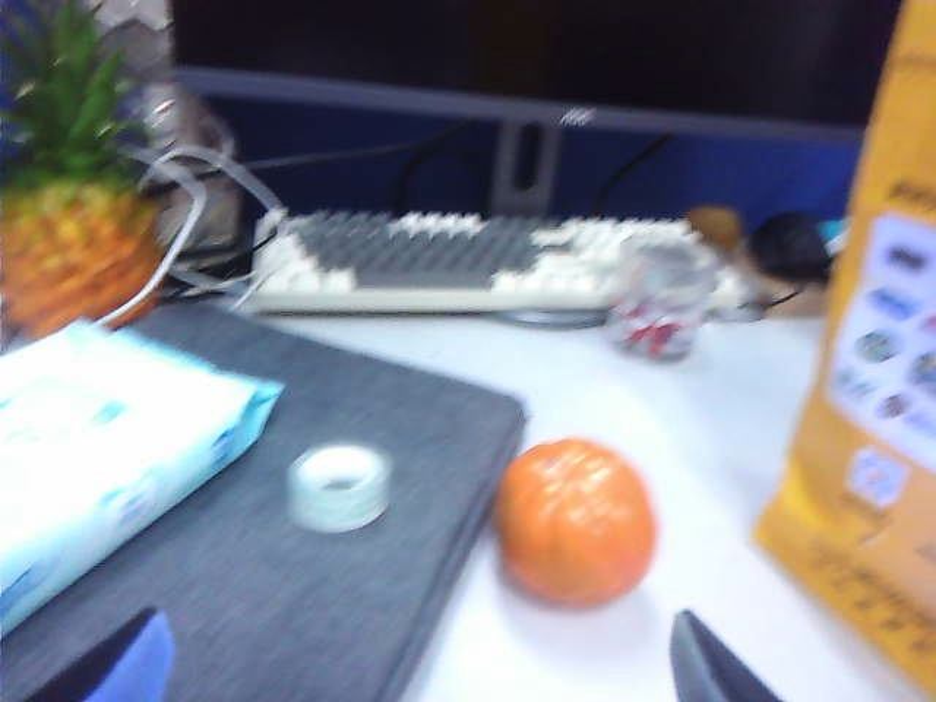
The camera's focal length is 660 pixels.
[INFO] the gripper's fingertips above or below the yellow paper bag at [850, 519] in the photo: below
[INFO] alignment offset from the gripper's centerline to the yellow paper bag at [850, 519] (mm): right: 172; down: 129
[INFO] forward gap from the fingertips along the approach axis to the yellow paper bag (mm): 160
